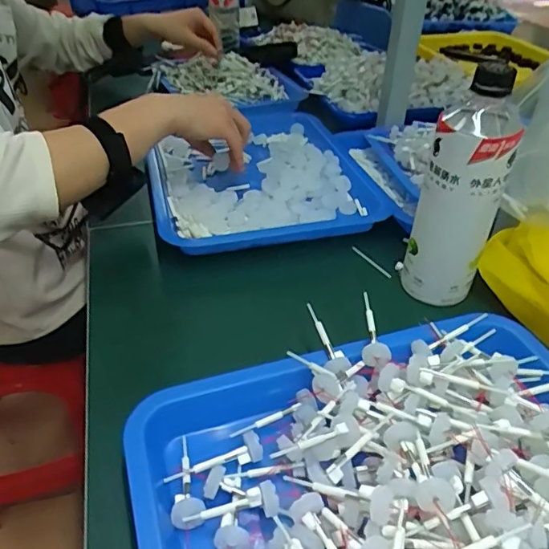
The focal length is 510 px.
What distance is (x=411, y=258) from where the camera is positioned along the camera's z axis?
49.6 cm

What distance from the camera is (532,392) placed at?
0.376 metres

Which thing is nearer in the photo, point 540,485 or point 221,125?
point 540,485

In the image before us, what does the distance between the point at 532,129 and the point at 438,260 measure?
137 mm

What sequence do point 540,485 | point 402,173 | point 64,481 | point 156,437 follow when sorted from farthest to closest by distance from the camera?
point 64,481, point 402,173, point 156,437, point 540,485

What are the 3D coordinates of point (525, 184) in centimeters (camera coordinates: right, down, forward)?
(23.2, -8.3, 47.2)

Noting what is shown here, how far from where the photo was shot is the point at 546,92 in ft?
1.418

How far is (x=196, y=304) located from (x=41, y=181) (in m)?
0.188

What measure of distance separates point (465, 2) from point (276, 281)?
130.5 centimetres

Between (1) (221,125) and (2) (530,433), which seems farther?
(1) (221,125)

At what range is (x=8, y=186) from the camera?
0.426 m

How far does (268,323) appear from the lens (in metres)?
0.543

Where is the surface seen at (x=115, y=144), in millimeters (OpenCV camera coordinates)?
(-163, -133, 522)

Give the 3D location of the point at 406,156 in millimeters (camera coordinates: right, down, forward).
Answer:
(175, -156, 676)

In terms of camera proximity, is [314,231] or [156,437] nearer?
[156,437]

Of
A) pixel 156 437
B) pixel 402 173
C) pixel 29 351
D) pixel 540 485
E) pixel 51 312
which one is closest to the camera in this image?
pixel 540 485

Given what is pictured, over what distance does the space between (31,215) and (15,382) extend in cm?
54.7

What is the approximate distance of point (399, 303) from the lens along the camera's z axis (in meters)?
0.543

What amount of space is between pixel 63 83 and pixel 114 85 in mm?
108

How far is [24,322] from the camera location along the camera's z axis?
750 millimetres

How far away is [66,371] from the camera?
0.890 m

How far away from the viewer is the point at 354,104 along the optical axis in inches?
33.75

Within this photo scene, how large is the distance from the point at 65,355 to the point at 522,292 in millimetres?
721
